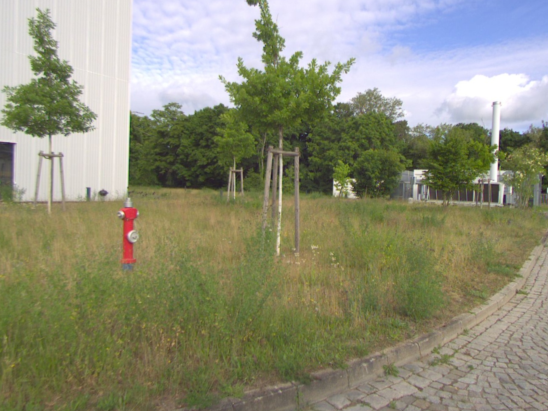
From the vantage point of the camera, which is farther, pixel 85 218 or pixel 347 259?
pixel 85 218

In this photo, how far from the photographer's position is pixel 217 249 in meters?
7.58

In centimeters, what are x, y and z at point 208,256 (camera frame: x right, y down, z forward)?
(-120, 90, 777)

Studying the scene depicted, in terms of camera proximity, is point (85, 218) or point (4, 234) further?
point (85, 218)

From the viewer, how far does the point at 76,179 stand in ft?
77.3

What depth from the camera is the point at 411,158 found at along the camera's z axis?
6406 centimetres

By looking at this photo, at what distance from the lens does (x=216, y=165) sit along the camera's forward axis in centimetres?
7326

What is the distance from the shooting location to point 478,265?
7.60m

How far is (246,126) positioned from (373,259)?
3.34 m

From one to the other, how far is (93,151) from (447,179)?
1958cm

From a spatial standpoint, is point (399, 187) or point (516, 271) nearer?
point (516, 271)

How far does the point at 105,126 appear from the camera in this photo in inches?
975

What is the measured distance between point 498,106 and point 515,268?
3726 centimetres

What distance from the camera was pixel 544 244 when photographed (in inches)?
454

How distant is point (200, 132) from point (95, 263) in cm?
7292

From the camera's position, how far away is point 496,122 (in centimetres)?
3911

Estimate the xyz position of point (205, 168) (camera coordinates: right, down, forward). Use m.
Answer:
(-12.28, -6.38, 75.43)

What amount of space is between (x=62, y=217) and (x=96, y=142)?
553 inches

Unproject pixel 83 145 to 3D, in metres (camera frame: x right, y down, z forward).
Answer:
(-10.64, -3.26, 23.77)

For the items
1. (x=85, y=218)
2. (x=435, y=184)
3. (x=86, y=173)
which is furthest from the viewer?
(x=86, y=173)

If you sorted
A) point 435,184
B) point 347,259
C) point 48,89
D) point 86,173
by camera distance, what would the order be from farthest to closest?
point 86,173, point 435,184, point 48,89, point 347,259

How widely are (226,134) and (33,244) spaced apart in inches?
521

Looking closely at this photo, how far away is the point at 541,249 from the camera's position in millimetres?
10552
